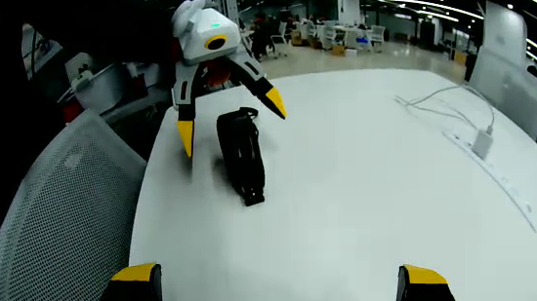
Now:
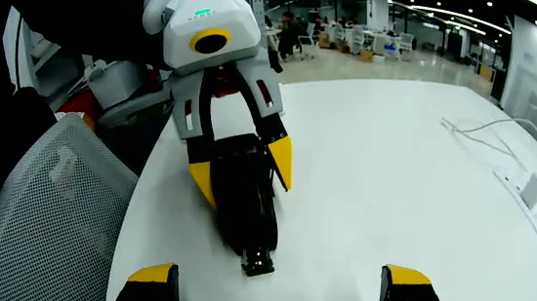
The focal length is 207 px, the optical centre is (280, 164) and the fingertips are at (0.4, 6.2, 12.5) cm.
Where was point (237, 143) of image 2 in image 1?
[230, 115]
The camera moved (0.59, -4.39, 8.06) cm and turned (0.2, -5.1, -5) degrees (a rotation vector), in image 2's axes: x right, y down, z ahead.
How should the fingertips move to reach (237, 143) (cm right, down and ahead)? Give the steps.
Same point in image 1: (230, 115)
Lens distortion: small
Corrected for the turn = (230, 115) rotated by (-0.2, 5.1, 5) degrees = (253, 113)
Parallax in y = 113 - 143 = -30 px
Pixels from centre = 113 - 164 = -51 px
Depth = (focal length * move down - pixels from centre * move ahead) / parallax = (207 * (-4.39) - (-51) * 8.06) / (-30) = (-908.73 - (-411.06)) / (-30) = -497.67 / (-30) = 16.6 cm
Right of the camera = (x - centre x) * depth / focal length = (237 - 280) * 16.6 / 207 = -3.4 cm
Down from the camera = (y - centre y) * depth / focal length = (143 - 164) * 16.6 / 207 = -1.7 cm
From the fingertips = (right, down, depth) - fingertips = (-3.4, -1.7, 16.6) - (0.4, 6.2, 12.5) = (-3.8, -7.9, 4.1) cm
Would closing now pinch that exact spot? no
